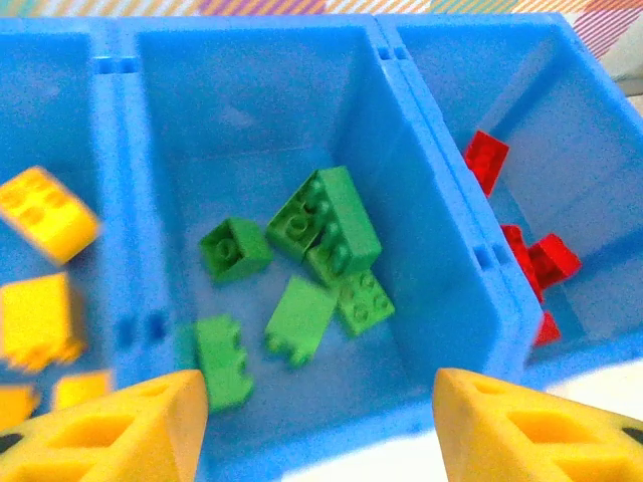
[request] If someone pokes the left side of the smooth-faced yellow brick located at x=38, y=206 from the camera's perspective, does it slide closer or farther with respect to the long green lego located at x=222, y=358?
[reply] closer
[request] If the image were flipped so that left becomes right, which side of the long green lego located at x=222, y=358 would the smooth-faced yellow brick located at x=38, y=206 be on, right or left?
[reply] right
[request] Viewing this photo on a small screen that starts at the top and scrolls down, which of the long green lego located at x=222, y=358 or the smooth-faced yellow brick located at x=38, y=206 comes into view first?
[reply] the smooth-faced yellow brick
